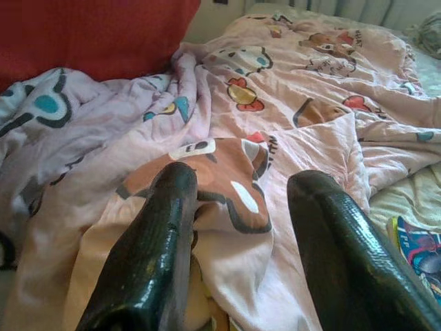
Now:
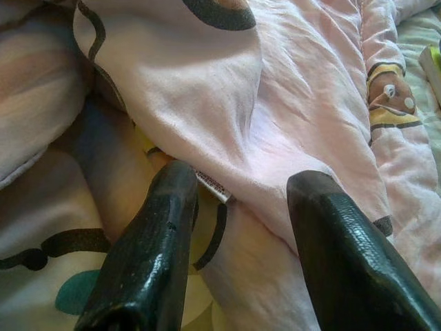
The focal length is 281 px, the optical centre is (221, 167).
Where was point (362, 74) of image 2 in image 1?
hidden
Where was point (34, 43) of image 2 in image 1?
hidden
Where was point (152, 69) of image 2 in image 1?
[218, 261]
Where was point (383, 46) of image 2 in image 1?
hidden
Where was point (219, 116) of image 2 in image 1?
[245, 284]
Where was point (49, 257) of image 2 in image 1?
out of view
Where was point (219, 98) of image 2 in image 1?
[247, 273]
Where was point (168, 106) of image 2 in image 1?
[223, 281]
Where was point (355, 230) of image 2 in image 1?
on the gripper
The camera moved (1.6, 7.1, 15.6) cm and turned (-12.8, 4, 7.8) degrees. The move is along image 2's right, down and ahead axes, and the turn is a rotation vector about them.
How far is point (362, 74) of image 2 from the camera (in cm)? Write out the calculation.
In image 1: hidden, so can't triangulate
Estimated depth ≈ 23.2 cm
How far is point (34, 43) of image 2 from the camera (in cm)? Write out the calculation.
In image 1: hidden, so can't triangulate
Estimated depth ≈ 11.4 cm
